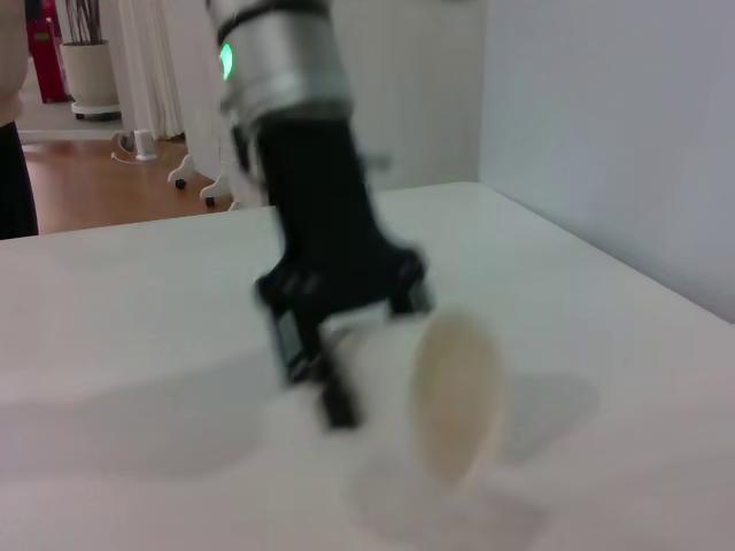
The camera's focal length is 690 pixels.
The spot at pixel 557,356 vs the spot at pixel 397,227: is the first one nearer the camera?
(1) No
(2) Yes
2
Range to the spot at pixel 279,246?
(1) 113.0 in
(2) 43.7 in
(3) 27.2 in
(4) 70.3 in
3
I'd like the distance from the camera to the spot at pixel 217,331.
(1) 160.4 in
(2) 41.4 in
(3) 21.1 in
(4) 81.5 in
3
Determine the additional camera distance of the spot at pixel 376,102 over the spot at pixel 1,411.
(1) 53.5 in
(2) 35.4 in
2
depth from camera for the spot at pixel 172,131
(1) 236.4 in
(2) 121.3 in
2
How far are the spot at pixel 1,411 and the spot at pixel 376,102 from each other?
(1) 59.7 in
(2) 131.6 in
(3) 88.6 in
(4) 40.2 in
4
